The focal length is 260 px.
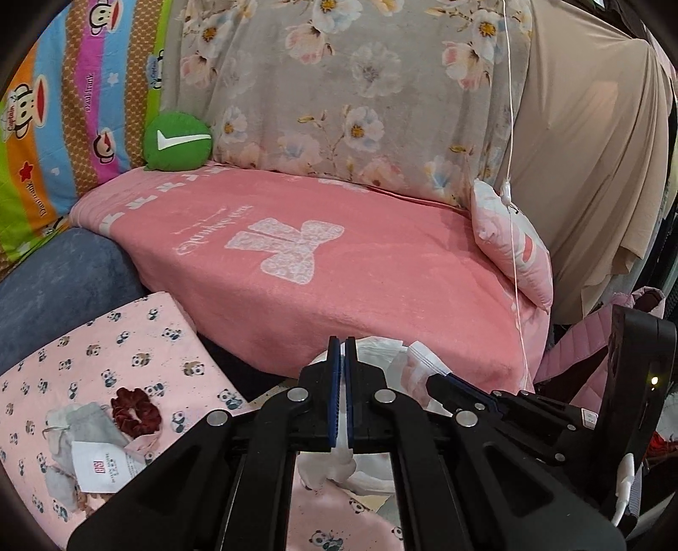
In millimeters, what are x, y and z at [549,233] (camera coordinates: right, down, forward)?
(835, -181, 813)

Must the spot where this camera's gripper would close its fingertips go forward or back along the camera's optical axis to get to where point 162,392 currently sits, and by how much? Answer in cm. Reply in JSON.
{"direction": "forward", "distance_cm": 14.4}

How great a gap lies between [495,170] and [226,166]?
112.2cm

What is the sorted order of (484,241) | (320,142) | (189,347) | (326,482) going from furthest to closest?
(320,142), (484,241), (189,347), (326,482)

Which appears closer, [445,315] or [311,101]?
[445,315]

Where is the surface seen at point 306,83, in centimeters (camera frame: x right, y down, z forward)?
(-14.0, -70.4, 74.8)

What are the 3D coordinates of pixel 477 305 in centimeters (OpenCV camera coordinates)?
(28.3, 5.8, 50.6)

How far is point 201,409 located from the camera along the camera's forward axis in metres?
0.276

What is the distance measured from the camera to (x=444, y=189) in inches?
34.96

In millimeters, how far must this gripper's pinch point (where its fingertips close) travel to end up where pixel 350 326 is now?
309

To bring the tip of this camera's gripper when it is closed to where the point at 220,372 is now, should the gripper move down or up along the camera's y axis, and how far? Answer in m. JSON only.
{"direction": "down", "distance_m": 0.103}

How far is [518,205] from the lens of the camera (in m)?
0.791

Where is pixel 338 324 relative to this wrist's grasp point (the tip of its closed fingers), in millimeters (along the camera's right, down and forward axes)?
(-11, 45, 309)

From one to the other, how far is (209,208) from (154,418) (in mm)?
585

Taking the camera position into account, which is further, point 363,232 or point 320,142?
point 320,142

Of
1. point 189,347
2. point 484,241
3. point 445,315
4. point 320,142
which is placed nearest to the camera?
point 189,347

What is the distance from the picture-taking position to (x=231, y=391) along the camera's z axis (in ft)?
1.022

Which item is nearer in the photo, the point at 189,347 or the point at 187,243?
the point at 189,347

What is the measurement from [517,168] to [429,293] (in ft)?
2.084

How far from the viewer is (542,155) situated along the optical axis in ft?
2.077

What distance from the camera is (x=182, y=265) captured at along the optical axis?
46.7cm

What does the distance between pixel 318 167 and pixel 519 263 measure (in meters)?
0.792

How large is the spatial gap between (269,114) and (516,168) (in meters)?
0.946

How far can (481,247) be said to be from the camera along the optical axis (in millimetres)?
649

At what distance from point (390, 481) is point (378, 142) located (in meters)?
0.947

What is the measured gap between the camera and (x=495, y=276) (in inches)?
24.89

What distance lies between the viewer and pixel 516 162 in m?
0.700
